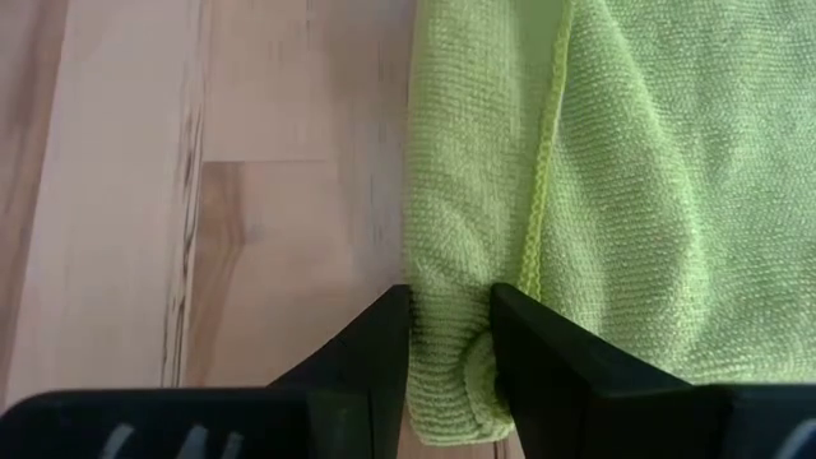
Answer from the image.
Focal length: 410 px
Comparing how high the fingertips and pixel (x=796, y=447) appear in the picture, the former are higher.
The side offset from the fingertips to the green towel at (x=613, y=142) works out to 4.7 cm right.
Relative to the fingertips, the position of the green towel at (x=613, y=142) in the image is higher.
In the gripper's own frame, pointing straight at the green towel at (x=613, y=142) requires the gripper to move up.
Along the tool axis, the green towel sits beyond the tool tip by 2.3 cm.
